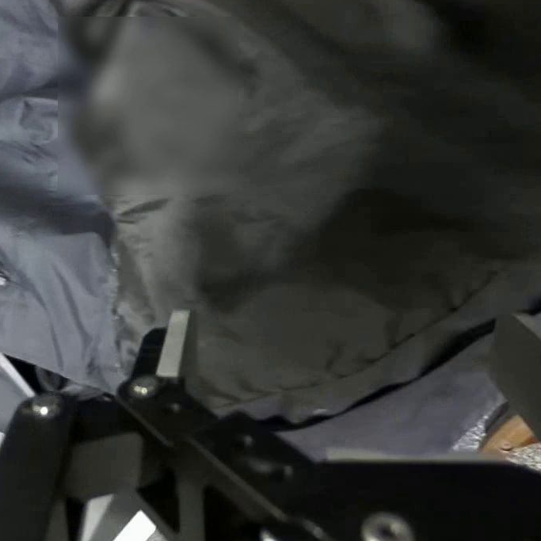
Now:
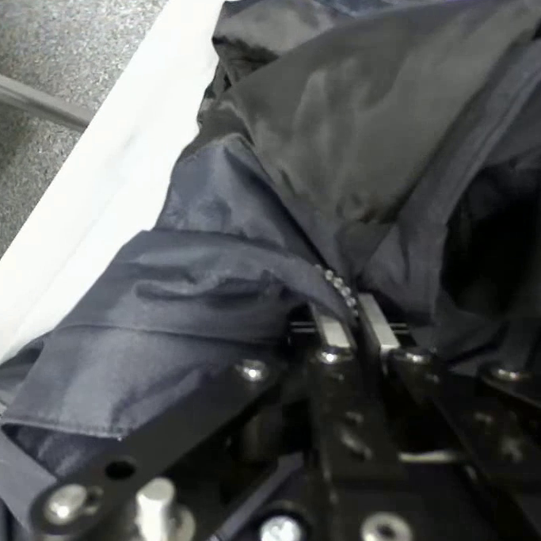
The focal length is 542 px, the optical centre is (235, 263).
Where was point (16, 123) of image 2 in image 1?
out of view
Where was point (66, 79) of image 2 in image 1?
out of view
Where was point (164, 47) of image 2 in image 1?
out of view
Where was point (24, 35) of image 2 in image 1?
out of view
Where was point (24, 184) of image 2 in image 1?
out of view
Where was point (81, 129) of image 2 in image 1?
out of view
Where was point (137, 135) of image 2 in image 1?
out of view
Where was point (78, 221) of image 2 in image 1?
out of view
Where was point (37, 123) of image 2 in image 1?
out of view
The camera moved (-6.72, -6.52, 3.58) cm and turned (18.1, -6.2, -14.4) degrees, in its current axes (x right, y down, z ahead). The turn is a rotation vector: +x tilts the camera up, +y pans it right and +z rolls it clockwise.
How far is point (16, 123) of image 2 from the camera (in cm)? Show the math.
Match in image 1: out of view, so can't triangulate
Depth by eye ≈ 174.1 cm
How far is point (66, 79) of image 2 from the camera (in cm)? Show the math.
Match in image 1: out of view, so can't triangulate
Depth by eye ≈ 161.1 cm
